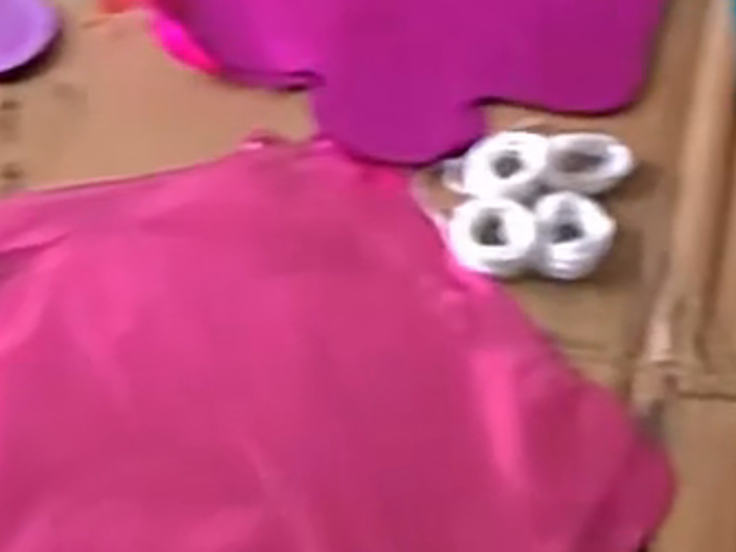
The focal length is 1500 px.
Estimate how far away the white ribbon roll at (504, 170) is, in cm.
50.9
